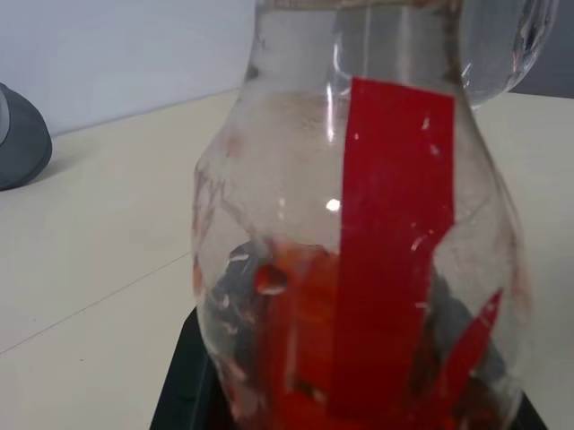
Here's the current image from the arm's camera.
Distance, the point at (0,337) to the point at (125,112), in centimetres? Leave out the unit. 46
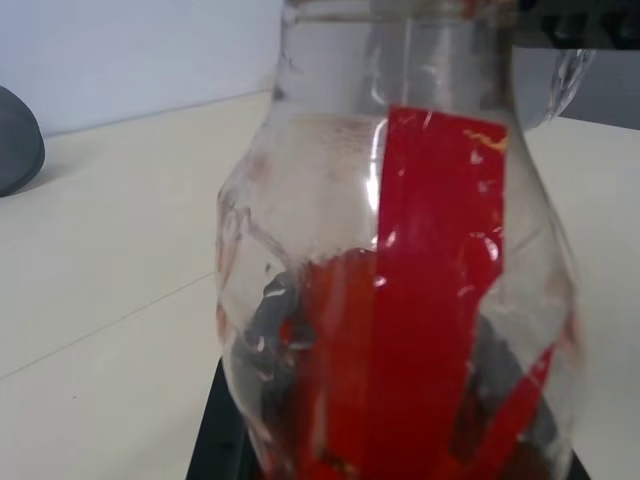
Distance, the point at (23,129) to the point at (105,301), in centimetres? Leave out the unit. 20
